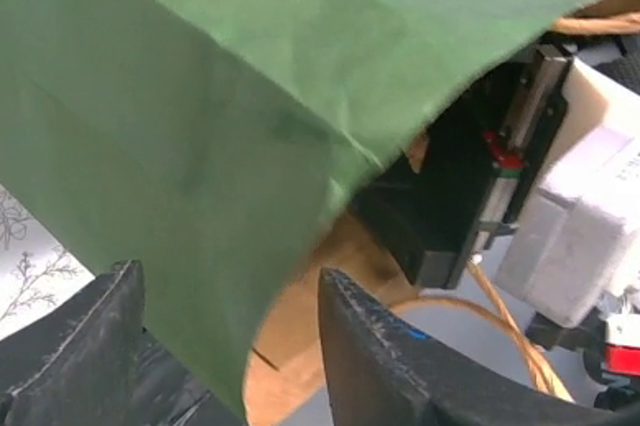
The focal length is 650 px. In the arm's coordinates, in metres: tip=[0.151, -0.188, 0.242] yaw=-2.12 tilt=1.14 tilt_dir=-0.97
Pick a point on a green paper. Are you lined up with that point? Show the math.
Green paper: pixel (183, 13)
Spot straight below the gripper: (228, 278)
Gap right in the image ≈ -0.023 m
Gap up in the image ≈ 0.053 m
Image right, in the arm's axes = (cos(yaw), sin(yaw)) = (cos(-2.12), sin(-2.12)) = (-0.522, -0.853)
Image up, in the arm's axes = (-sin(yaw), cos(yaw)) = (0.853, -0.522)
Move = gap right · image right + gap up · image up = -0.023 · (-0.522, -0.853) + 0.053 · (0.853, -0.522) = (0.057, -0.008) m
Target = tip + move = (0.151, -0.188) + (0.057, -0.008) = (0.208, -0.196) m
Length of the move = √(0.057² + (-0.008)²) = 0.058 m
Lined up (within 0.02 m)? 0.058 ≥ 0.02, so no
